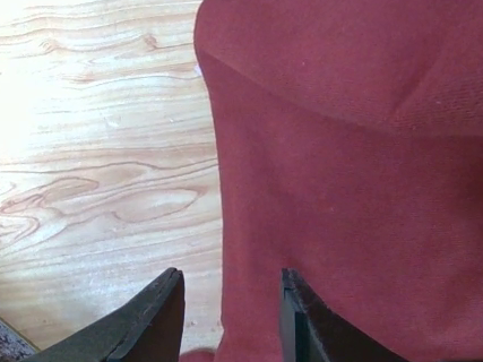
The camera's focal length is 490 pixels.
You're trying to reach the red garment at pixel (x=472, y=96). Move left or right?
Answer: right
